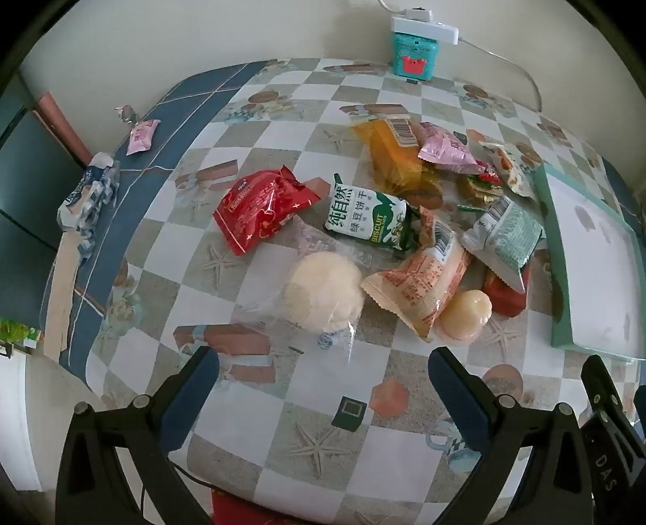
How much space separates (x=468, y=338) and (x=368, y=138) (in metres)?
0.215

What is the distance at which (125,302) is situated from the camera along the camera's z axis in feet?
0.707

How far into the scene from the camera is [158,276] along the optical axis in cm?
22.2

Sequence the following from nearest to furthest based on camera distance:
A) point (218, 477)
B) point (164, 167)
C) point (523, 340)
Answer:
point (218, 477) → point (523, 340) → point (164, 167)

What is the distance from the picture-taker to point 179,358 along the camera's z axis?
190mm

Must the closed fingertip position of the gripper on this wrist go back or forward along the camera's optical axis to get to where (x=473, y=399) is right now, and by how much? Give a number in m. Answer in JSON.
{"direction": "back", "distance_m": 0.068}

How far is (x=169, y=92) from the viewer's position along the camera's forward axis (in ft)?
1.364

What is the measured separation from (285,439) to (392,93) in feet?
1.495

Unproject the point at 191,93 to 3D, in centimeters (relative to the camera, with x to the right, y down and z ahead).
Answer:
(-28.8, -40.7, 37.9)

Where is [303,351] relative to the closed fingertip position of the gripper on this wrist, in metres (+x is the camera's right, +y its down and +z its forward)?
(-0.014, 0.022, 0.054)

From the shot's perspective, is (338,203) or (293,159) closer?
(338,203)

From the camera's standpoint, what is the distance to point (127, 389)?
18.0 cm

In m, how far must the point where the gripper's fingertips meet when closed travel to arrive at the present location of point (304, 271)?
0.053

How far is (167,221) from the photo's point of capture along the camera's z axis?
24.6 cm

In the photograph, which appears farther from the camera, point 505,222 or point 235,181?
point 235,181

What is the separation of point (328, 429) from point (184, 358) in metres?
0.137

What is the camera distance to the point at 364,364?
17.8 centimetres

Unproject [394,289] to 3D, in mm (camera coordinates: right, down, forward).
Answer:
(49, 8, 162)

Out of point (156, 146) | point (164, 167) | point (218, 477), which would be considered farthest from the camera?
point (156, 146)

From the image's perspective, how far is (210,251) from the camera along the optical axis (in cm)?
22.5

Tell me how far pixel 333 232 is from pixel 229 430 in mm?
190

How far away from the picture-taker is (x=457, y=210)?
0.712 feet

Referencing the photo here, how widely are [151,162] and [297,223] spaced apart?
292 mm

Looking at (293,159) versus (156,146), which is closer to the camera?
(293,159)

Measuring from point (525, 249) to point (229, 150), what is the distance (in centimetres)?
33.8

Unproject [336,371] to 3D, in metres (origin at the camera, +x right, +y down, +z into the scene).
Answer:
(0.011, 0.071, 0.178)

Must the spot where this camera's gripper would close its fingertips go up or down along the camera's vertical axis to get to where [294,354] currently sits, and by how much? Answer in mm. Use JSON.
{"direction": "down", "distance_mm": 24}
